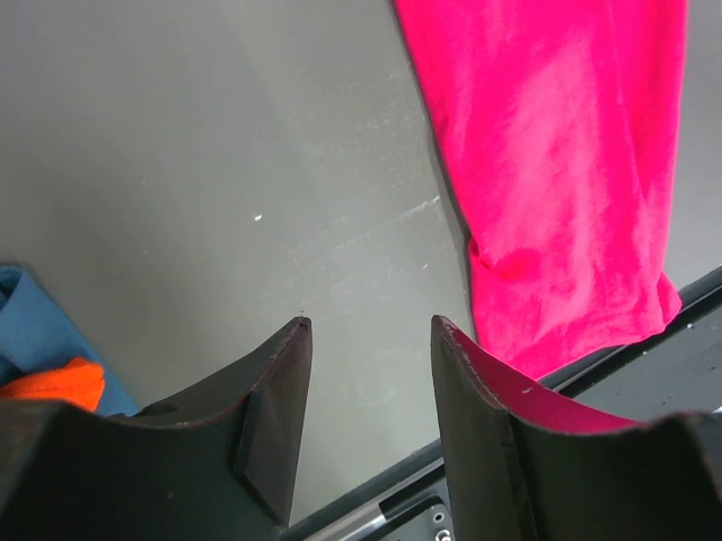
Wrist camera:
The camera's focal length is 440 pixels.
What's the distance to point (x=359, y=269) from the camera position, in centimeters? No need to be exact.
It's about 30 cm away.
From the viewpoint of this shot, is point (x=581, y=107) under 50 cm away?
Yes
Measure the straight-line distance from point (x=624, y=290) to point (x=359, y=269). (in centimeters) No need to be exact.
They're about 21 cm apart.
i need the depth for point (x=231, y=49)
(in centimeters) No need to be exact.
Around 24 cm.
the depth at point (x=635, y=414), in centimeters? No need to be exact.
Around 41 cm.
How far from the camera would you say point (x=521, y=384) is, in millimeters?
Point (x=521, y=384) sits about 88 mm away.
